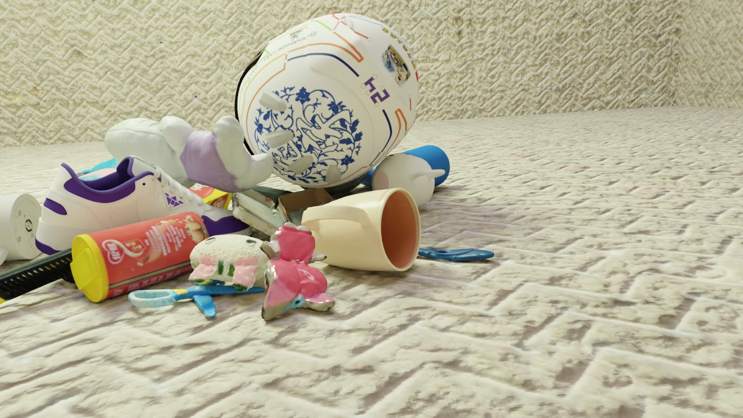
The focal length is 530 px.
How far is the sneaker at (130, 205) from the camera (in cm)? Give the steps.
Opposite edges: (35, 245), (247, 224)
True size across the line of sight ≈ 25.4 cm
Apparent size = √((247 - 35)² + (245 - 224)²) = 213 px
Depth = focal length × true size / apparent size = 530 × 25.4 / 213 = 63.2 cm
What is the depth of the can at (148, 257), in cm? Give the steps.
Opposite edges: (72, 274), (207, 232)
True size across the line of sight ≈ 14.8 cm
Apparent size = √((207 - 72)² + (274 - 232)²) = 141 px
Depth = focal length × true size / apparent size = 530 × 14.8 / 141 = 55.6 cm
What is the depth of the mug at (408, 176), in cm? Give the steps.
Opposite edges: (377, 166), (434, 187)
True size across the line of sight ≈ 9.2 cm
Apparent size = √((434 - 377)² + (187 - 166)²) = 61 px
Depth = focal length × true size / apparent size = 530 × 9.2 / 61 = 79.9 cm
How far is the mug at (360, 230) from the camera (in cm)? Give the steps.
Opposite edges: (301, 223), (420, 223)
True size across the line of sight ≈ 12.4 cm
Apparent size = 420 - 301 = 119 px
Depth = focal length × true size / apparent size = 530 × 12.4 / 119 = 55.2 cm
